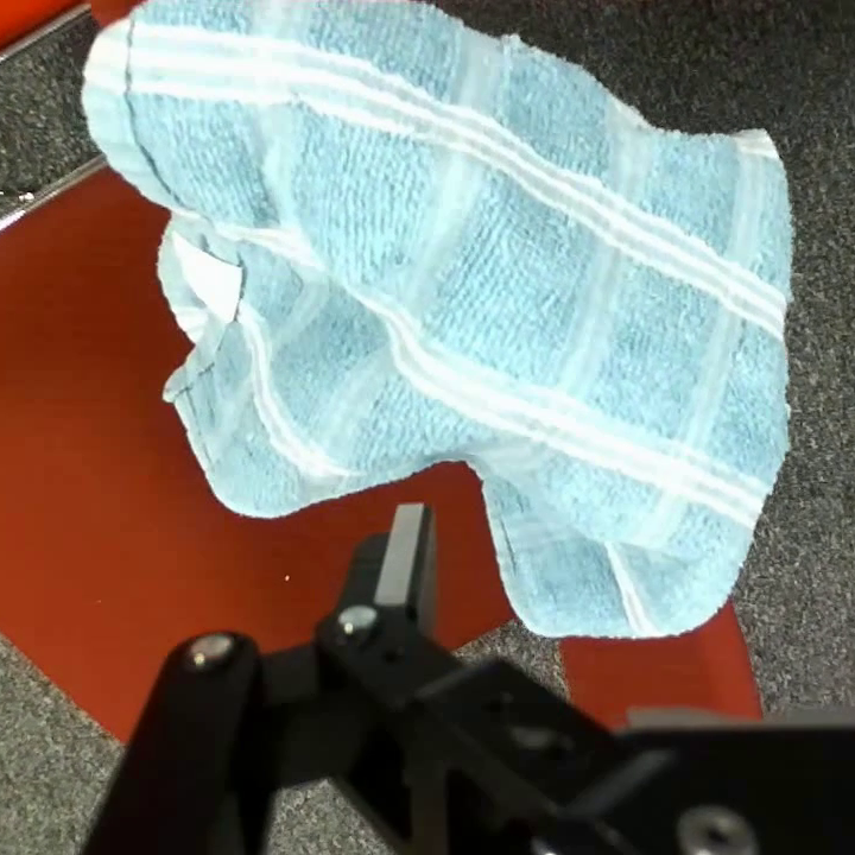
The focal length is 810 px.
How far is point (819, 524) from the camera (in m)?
1.116
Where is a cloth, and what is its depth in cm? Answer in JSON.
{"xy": [476, 263], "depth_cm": 19.7}
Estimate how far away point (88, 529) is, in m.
0.600
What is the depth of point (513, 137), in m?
0.205
